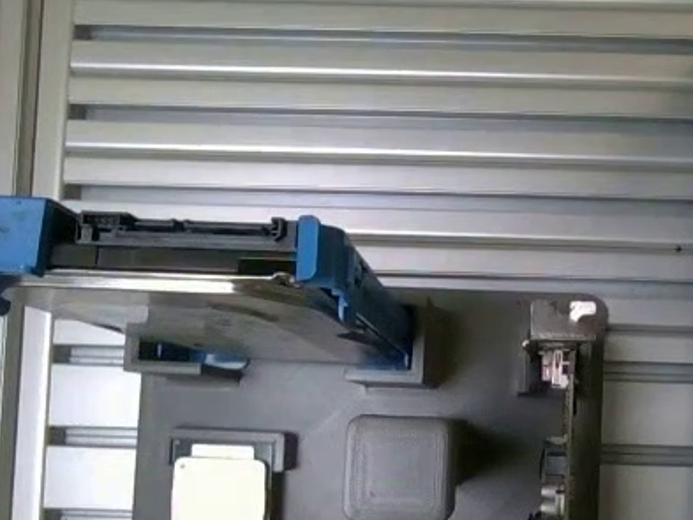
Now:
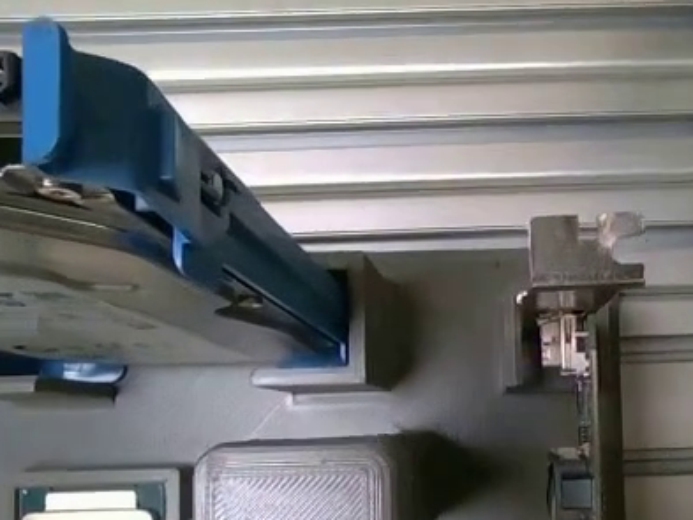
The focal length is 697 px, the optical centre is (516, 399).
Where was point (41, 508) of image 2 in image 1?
[188, 454]
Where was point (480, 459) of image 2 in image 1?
[497, 442]
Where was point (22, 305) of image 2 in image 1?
[229, 326]
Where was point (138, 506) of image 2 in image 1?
[255, 458]
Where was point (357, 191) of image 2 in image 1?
[421, 242]
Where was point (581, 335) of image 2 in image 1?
[565, 363]
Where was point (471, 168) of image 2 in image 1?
[505, 230]
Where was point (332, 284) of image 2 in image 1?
[403, 314]
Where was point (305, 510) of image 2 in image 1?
[403, 450]
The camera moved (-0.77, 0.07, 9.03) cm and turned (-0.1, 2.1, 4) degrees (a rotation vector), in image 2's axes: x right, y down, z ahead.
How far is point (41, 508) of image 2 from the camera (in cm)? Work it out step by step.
Match in image 1: (188, 454)
Lens distortion: too large to triangulate
Depth by eye ≈ 21.9 cm
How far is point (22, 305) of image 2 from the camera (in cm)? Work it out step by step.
Match in image 1: (229, 326)
Lens distortion: too large to triangulate
Depth by eye ≈ 13.7 cm
